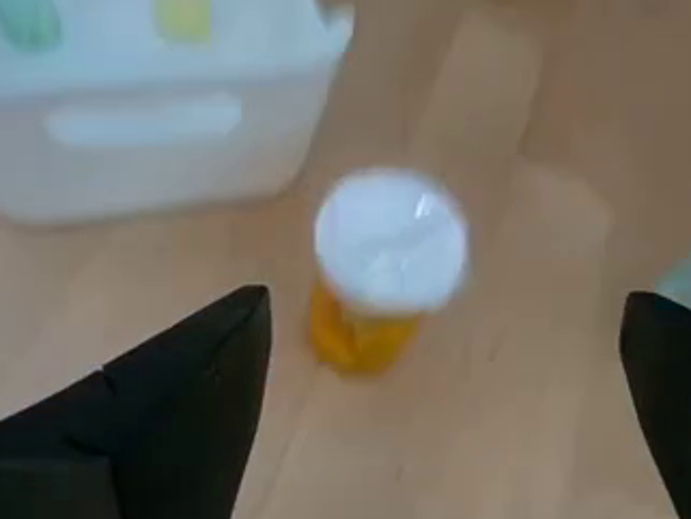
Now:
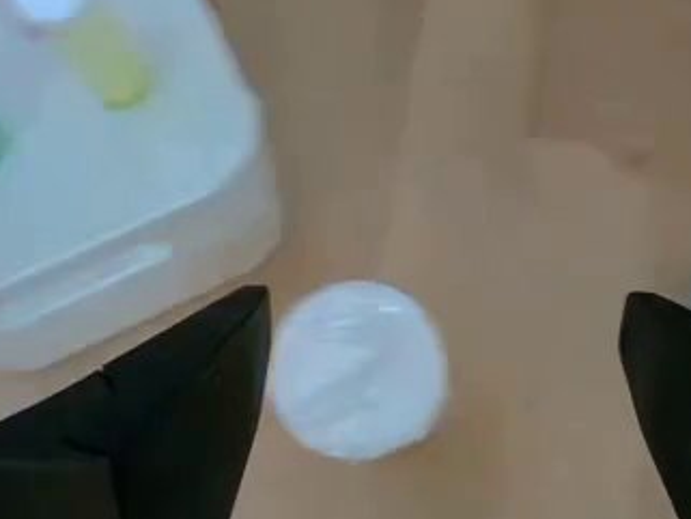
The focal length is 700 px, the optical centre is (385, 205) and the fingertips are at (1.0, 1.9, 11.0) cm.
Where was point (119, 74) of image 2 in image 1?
out of view
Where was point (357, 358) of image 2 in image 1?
[399, 225]
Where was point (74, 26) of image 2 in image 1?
out of view
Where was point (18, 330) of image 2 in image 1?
[67, 145]
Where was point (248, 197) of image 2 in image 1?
[317, 96]
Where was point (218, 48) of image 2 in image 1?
out of view
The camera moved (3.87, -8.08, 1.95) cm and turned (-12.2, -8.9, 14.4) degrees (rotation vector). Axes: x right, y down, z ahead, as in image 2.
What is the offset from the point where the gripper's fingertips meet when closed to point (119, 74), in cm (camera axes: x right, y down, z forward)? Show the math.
In image 1: out of view, so can't triangulate
Estimated depth ≈ 26.8 cm
Right of the camera = (x - centre x) * depth / focal length = (119 - 385) * 26.8 / 700 = -10.2 cm
Down from the camera = (y - centre y) * depth / focal length = (74 - 205) * 26.8 / 700 = -5.0 cm
From the fingertips = (right, down, depth) - fingertips = (-10.2, -5.0, 26.8) - (1.0, 1.9, 11.0) = (-11.2, -6.9, 15.8) cm
Would closing now pinch that exact spot? no
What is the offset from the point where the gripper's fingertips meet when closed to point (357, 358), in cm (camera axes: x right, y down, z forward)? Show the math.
In image 1: (399, 225)
Lens distortion: small
With the camera's turn undone = (399, 225) rotated by (12.2, 8.9, -14.4) degrees = (495, 57)
Shift in y = 57 - 358 = -301 px
Pixels from centre = 57 - 205 = -148 px
Depth = (focal length * move down - pixels from centre * move ahead) / shift = (700 * (-8.08) - (-148) * 1.95) / (-301) = (-5656 - (-288.6)) / (-301) = -5367.4 / (-301) = 17.8 cm
Right of the camera = (x - centre x) * depth / focal length = (357 - 385) * 17.8 / 700 = -0.7 cm
Down from the camera = (y - centre y) * depth / focal length = (358 - 205) * 17.8 / 700 = 3.9 cm
From the fingertips = (right, down, depth) - fingertips = (-0.7, 3.9, 17.8) - (1.0, 1.9, 11.0) = (-1.7, 2.0, 6.8) cm
Would closing now pinch that exact spot? no
